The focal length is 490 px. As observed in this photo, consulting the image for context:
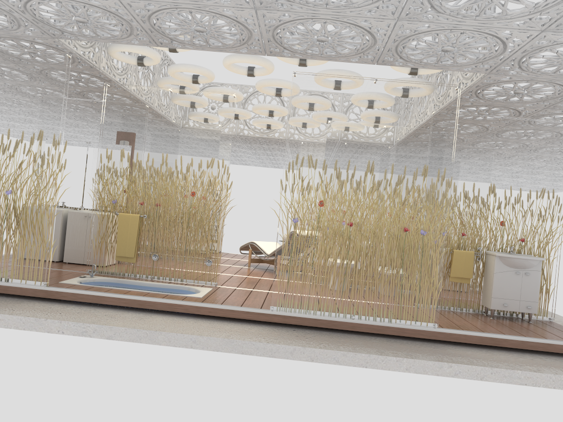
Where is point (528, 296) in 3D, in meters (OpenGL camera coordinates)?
(3.06, -1.07, -6.06)

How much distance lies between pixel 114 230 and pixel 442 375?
4492 mm

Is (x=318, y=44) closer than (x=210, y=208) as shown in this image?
Yes

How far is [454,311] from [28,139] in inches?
220

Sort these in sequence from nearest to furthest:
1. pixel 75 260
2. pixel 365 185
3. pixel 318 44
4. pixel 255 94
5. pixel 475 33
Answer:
pixel 475 33 → pixel 318 44 → pixel 365 185 → pixel 75 260 → pixel 255 94

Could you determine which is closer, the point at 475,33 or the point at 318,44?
the point at 475,33

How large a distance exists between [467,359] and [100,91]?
22.3 ft

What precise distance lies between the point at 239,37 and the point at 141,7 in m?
0.99

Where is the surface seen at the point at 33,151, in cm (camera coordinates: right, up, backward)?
(-274, 65, -540)

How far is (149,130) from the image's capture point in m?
6.61

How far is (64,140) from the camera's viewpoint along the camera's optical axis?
793 centimetres

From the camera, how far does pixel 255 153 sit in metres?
14.7

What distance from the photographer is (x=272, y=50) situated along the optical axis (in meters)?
5.24

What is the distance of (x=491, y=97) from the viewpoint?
245 inches

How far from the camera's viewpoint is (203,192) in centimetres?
657

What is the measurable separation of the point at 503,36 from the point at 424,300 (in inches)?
106

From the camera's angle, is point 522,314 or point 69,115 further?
point 69,115

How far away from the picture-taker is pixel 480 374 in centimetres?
449

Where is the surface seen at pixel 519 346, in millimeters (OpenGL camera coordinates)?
(2520, -1433, -5155)

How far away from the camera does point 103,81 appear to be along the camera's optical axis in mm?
7352

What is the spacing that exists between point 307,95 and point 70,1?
2443 mm

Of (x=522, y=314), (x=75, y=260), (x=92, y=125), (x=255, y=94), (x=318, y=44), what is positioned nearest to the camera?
(x=318, y=44)

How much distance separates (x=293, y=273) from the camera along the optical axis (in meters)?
5.25
